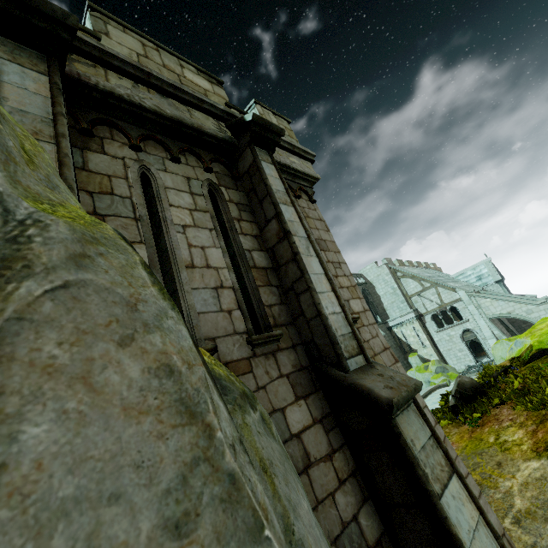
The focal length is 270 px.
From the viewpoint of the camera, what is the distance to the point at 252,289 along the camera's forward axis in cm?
364

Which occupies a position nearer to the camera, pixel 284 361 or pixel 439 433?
pixel 284 361

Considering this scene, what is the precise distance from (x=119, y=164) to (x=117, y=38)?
2.48 m

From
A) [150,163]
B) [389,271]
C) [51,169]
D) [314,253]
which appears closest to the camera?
[51,169]

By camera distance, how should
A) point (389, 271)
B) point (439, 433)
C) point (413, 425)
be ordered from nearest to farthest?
point (413, 425) < point (439, 433) < point (389, 271)

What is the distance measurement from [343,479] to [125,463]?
3.12 m

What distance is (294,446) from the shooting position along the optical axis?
280 centimetres

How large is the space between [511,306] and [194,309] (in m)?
32.0

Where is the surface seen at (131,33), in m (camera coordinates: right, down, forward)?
(-2.33, -3.92, 4.47)

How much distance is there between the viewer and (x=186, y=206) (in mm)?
3627

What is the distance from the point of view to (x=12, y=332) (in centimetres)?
60

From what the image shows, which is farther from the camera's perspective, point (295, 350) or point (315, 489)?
point (295, 350)

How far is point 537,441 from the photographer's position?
7656mm

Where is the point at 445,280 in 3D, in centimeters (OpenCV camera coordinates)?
(2081, 78, 3322)

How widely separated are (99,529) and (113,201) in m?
3.10

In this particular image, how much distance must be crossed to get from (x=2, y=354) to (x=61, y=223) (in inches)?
16.1

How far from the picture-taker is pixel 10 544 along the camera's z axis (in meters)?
0.45

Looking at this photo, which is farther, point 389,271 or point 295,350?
point 389,271

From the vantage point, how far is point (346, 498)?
2.83m

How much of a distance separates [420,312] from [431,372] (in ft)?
24.6

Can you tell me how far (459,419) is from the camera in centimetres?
1088

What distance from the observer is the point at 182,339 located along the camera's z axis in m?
0.92

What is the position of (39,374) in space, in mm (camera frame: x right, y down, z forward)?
(-509, 219, 595)
